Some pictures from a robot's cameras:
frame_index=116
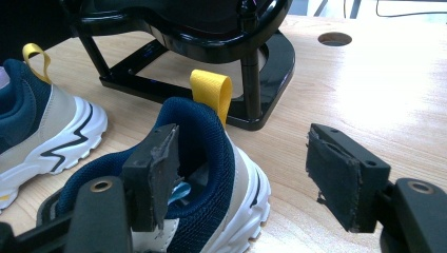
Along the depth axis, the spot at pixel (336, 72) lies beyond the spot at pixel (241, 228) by 15 cm.
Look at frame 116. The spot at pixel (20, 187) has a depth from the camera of 23 cm.
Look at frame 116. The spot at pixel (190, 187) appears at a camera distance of 15 cm.
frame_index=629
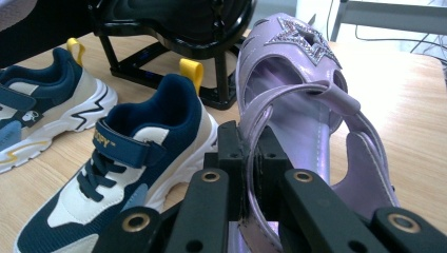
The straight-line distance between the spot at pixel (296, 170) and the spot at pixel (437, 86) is 43 cm.
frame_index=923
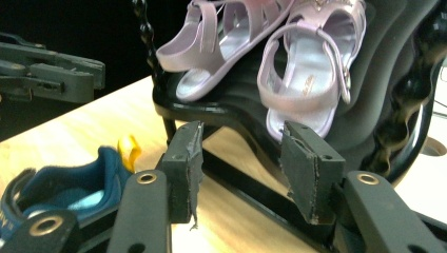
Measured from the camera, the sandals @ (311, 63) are 21 cm away.
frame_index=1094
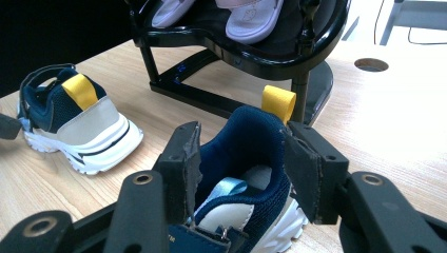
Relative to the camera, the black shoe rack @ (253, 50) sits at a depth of 22 cm.
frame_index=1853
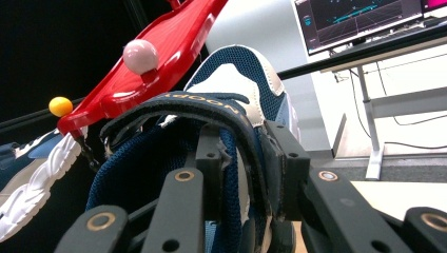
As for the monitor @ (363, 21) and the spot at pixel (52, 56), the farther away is the monitor @ (363, 21).
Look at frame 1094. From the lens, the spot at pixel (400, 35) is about 162 cm away.
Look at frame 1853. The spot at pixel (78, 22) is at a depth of 125 cm.
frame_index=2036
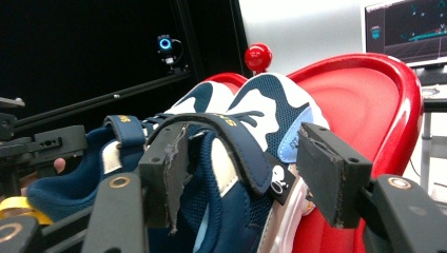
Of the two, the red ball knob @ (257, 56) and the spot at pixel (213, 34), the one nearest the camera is the red ball knob @ (257, 56).
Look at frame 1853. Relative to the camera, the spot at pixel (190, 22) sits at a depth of 29 cm.
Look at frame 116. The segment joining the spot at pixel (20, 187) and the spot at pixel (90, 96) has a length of 15 cm.
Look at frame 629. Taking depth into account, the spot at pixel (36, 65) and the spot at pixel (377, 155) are 64 cm apart.
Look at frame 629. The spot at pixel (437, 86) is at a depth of 36 cm.
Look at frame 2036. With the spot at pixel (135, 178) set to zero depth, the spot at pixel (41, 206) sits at 10 cm.
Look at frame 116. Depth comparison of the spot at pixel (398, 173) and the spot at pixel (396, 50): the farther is the spot at pixel (396, 50).
